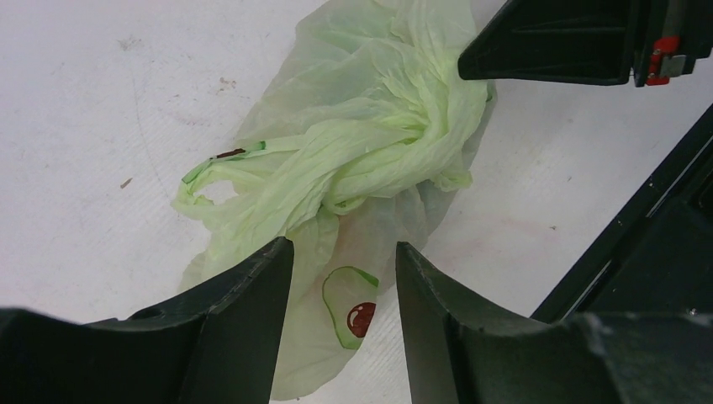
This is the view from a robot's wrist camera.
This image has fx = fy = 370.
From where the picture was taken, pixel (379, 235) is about 23.0 centimeters away.
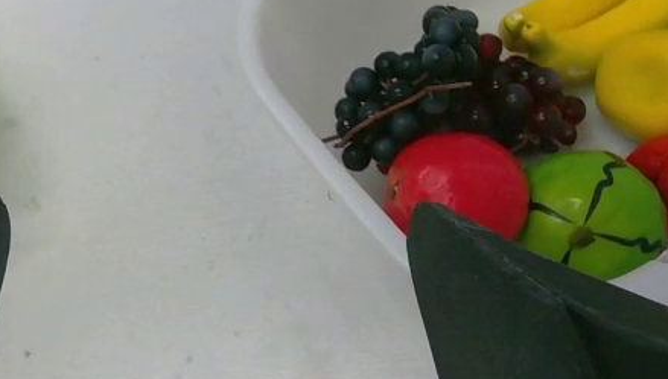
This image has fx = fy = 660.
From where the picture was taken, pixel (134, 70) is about 57.7 centimeters away.
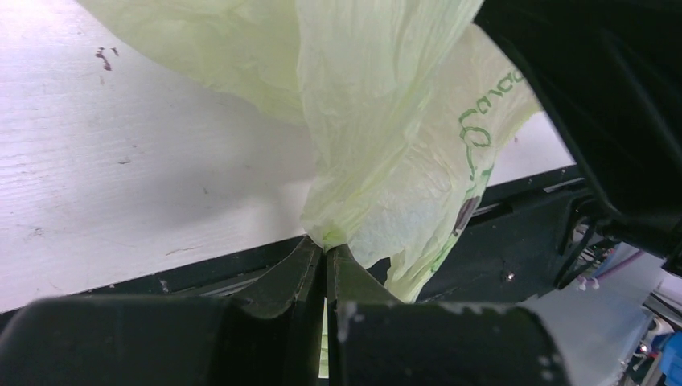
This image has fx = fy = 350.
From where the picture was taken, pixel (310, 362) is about 9.7 centimeters away.
